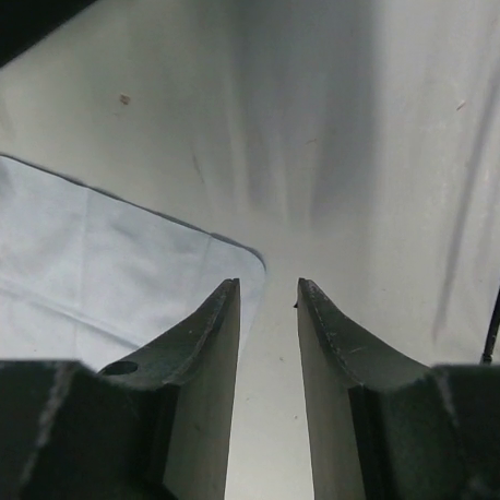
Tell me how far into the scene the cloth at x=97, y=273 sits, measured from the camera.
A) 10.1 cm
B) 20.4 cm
B
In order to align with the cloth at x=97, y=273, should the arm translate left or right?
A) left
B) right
A
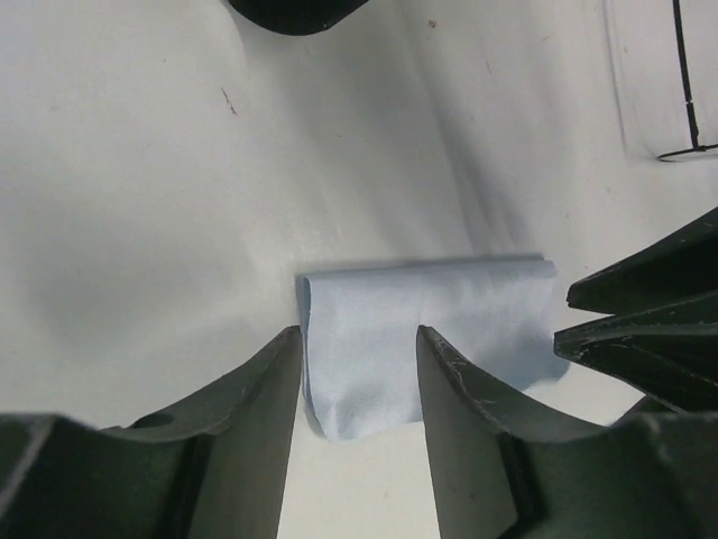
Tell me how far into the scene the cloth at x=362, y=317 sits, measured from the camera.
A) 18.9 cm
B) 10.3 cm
A
